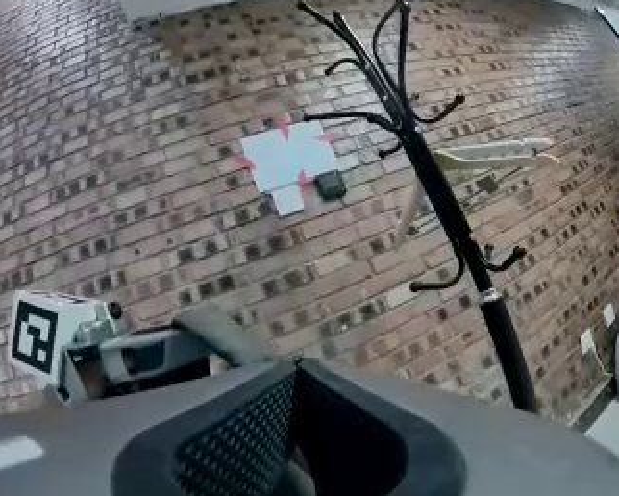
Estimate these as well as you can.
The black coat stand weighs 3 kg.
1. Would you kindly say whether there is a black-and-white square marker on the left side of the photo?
Yes, there is a black-and-white square marker on the left.
2. Estimate how far the rack seen at <448, 197> lies from the surface at <437, 320> in the physical scene. Tell me briefly.
Looks like 556 millimetres.
3. Under 700 millimetres from the camera, the rack seen at <448, 197>? Reply YES or NO.
YES.
4. Measure the straight-line distance from the surface at <127, 62> to the surface at <64, 158>. Tell me briefly.
Around 486 millimetres.
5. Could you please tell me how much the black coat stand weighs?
3 kg
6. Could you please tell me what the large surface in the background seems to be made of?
It seems to be made of bricks.
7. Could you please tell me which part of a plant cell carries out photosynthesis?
The chloroplast
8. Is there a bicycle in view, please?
No, there isn't.
